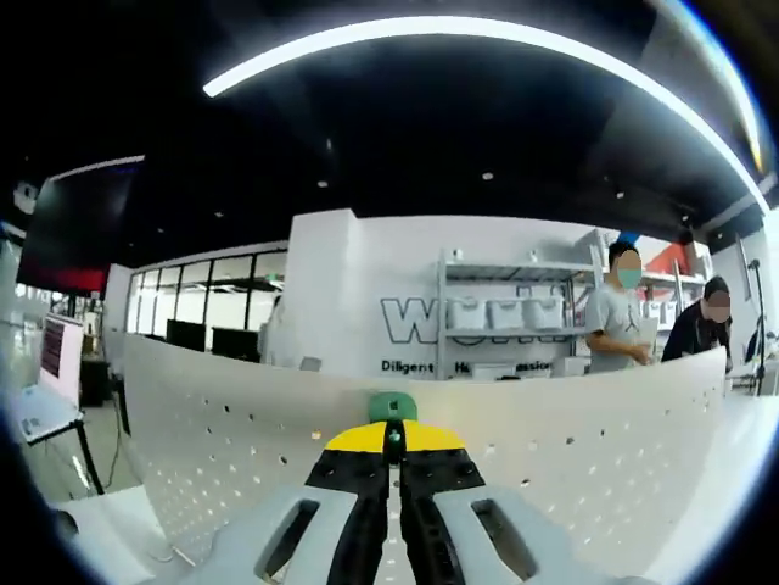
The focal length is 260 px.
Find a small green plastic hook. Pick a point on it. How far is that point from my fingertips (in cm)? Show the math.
Where the fingertips would meet: at (415, 407), depth: about 12.8 cm
Small green plastic hook: at (392, 407), depth: about 12.7 cm
Ahead = object depth - fingertip depth = 12.7 - 12.8 = -0.1 cm
Right of the fingertips: about -1.2 cm
Down from the fingertips: about 0.0 cm
Total distance = sqrt(ahead^2 + right^2 + down^2) = sqrt((-0.1)^2 + (-1.2)^2 + 0.0^2) = 1.2 cm
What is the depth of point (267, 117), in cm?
146.6
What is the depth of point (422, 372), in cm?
251.2
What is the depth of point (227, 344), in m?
2.931
